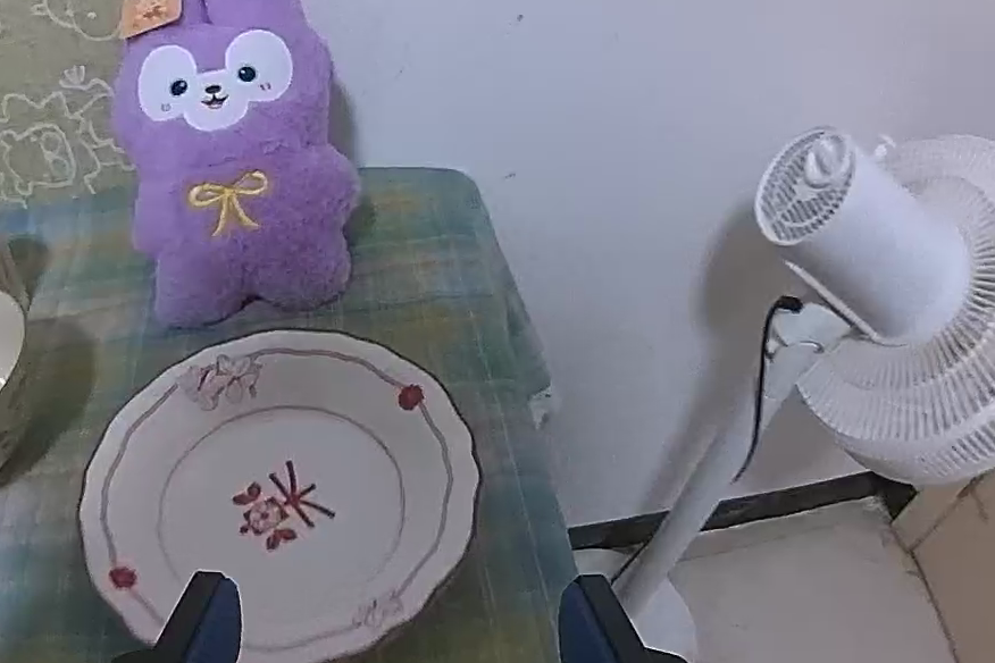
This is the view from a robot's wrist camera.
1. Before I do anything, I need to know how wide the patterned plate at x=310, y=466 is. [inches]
About 6.9 inches
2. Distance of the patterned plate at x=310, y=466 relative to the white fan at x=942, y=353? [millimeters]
About 439 millimeters
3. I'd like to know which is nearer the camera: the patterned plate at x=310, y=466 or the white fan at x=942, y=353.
The patterned plate
